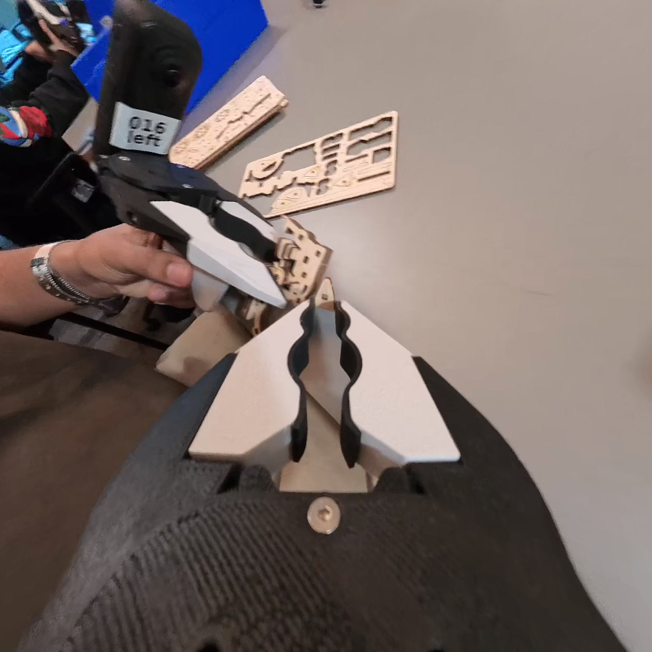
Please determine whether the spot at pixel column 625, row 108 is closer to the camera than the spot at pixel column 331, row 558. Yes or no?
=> No.
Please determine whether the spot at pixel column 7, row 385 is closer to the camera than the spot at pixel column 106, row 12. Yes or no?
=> Yes.
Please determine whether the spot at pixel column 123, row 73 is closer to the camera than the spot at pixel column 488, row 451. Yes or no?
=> No.
